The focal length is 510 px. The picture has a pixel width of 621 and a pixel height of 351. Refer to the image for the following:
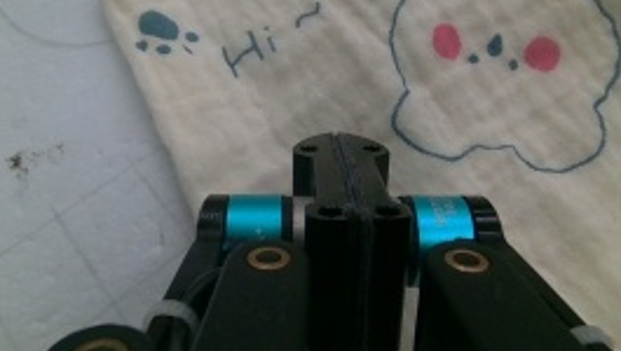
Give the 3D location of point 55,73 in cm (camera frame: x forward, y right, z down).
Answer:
(12.4, -6.5, -2.6)

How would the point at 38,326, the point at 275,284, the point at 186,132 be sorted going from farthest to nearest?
the point at 186,132
the point at 38,326
the point at 275,284

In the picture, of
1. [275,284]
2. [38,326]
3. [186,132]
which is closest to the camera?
[275,284]

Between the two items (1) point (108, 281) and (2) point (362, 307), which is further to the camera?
(1) point (108, 281)

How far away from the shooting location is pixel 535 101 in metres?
0.120

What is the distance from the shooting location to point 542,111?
0.387 ft

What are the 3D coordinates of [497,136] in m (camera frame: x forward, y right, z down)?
(0.111, 0.040, -0.008)

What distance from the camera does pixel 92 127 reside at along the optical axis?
0.389 feet

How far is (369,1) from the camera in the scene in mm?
139

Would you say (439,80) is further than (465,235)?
Yes

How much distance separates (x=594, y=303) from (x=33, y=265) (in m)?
0.116

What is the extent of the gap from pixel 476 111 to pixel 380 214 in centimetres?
5.2

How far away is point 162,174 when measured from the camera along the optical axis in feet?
0.376

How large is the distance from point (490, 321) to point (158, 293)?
6.7 centimetres

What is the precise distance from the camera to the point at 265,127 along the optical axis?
122 millimetres

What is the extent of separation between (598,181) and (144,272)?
106mm

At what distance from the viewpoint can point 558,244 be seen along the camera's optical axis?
10.6cm

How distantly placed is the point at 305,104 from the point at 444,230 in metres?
0.056

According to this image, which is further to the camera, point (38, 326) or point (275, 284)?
point (38, 326)

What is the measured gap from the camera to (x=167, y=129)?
12.0 centimetres

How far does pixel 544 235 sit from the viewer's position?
10.2 centimetres

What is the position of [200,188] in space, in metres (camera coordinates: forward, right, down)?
(0.114, -0.025, 0.003)
